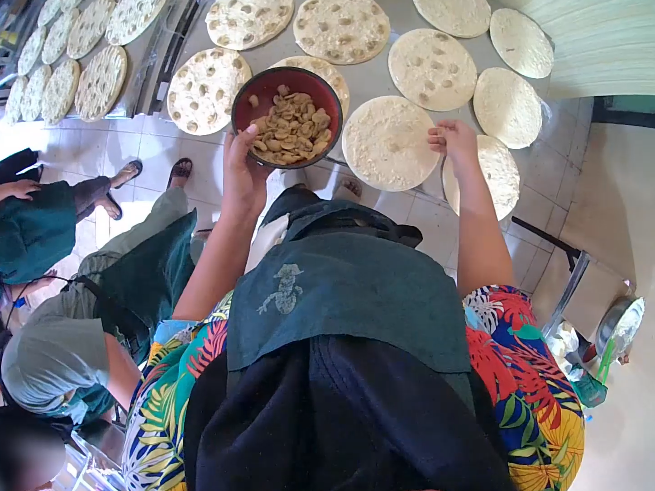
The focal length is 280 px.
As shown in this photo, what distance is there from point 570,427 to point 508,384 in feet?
0.226

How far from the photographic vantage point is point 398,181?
0.548 meters

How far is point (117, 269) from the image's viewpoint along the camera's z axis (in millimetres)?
550

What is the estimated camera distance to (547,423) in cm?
11.7

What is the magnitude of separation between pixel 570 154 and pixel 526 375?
1.722 meters

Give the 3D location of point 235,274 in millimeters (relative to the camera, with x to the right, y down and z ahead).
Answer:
(-123, 38, 357)

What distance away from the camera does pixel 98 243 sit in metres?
1.366

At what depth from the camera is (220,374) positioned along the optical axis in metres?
0.171

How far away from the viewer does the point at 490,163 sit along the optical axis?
20.56 inches

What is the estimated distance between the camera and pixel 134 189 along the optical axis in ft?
4.167

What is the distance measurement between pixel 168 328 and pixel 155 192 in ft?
4.240

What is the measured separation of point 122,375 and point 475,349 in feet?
1.661

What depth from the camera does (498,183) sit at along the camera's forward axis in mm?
529

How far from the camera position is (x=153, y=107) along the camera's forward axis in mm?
515

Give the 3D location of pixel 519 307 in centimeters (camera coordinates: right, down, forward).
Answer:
(21.9, 6.9, 25.9)

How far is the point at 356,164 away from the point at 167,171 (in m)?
1.160

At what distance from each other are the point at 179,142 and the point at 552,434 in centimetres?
157.3

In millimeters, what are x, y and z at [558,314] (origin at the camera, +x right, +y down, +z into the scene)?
(793, 228, 690)
